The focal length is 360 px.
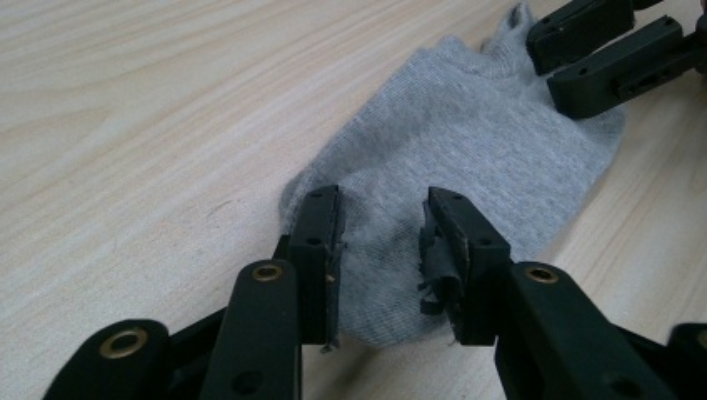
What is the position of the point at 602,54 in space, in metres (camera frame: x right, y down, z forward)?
(0.092, -0.054, 0.133)

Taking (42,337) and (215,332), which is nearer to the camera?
(215,332)

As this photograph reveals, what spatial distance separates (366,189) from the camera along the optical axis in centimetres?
11.2

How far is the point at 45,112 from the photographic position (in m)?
0.13

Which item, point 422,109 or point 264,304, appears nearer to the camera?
point 264,304

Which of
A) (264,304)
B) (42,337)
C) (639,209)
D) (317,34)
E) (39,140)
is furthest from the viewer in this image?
(317,34)

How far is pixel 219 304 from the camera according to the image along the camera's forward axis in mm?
106

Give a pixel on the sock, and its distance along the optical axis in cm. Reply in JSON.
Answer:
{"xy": [451, 157], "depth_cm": 12.8}

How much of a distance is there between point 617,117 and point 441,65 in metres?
0.08

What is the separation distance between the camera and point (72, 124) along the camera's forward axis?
12.8 centimetres

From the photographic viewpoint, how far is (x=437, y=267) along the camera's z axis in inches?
3.12

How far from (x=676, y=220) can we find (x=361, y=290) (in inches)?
5.37

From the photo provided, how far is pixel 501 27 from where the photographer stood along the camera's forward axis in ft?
0.57

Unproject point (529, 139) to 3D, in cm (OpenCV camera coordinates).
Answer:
(7.0, -2.5, 14.5)

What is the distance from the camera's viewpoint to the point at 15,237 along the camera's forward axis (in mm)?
107

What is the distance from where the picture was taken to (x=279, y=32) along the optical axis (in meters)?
0.17

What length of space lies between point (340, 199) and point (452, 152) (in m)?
0.05

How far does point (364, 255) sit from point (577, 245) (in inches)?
3.35
